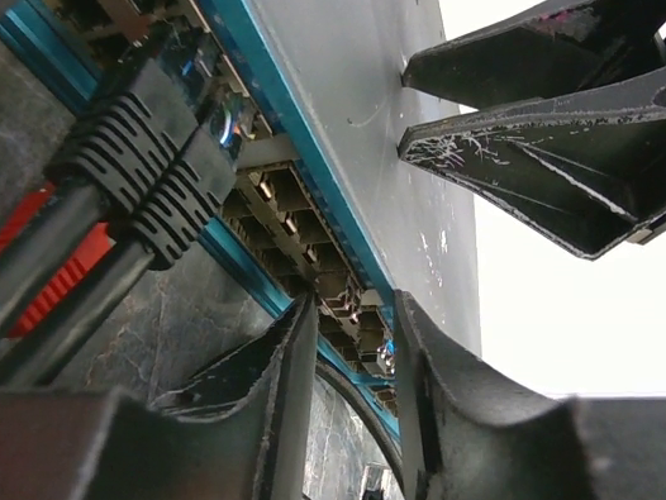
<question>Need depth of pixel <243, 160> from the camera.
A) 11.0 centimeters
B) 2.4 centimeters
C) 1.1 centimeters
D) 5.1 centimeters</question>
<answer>A) 11.0 centimeters</answer>
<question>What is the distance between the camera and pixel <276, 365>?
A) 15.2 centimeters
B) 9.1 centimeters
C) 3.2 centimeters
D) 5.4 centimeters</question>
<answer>B) 9.1 centimeters</answer>
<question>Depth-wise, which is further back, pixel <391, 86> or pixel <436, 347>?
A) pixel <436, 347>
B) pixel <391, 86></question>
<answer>B) pixel <391, 86></answer>
